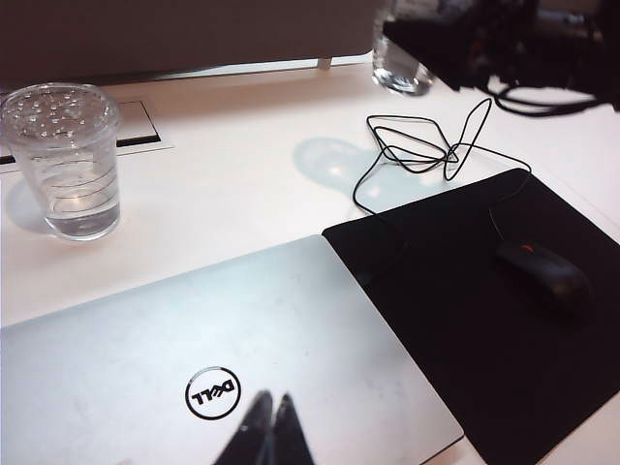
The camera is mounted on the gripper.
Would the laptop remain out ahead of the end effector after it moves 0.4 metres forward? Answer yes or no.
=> No
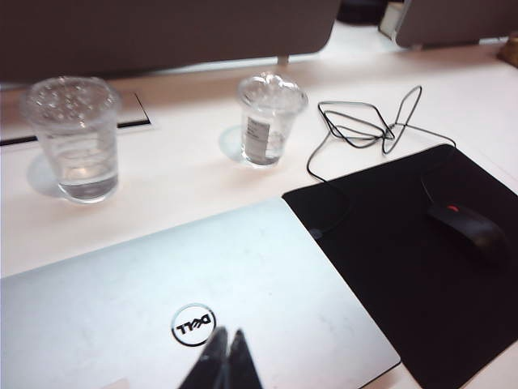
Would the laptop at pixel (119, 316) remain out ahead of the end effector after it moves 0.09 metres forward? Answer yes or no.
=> Yes
